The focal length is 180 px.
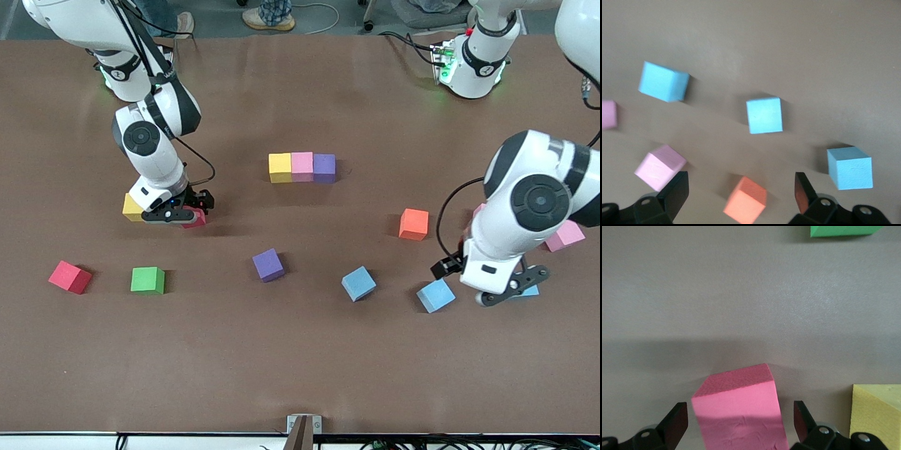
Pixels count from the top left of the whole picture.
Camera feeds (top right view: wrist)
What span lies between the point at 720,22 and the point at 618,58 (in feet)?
0.806

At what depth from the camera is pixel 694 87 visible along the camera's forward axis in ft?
1.299

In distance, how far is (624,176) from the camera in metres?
0.450

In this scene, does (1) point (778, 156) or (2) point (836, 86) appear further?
(1) point (778, 156)

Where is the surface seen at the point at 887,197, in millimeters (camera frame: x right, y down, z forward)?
(289, 180, 387)

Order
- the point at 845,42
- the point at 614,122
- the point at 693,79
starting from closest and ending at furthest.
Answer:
the point at 845,42 → the point at 693,79 → the point at 614,122

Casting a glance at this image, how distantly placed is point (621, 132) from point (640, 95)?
10.7cm

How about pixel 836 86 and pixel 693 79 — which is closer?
pixel 836 86

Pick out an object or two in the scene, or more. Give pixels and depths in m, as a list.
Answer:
- orange block (745, 200): 0.355 m

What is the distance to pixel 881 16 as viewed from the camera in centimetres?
33.6

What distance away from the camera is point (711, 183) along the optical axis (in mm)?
427

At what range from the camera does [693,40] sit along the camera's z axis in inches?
14.96

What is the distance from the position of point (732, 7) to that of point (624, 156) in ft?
1.415

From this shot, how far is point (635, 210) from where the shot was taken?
9.6 cm

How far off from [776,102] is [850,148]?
0.189 meters

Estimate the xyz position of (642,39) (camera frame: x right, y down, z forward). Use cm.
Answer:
(-24.2, -16.4, 39.2)

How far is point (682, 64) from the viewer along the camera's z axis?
391 mm

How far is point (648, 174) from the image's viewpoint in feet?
1.231
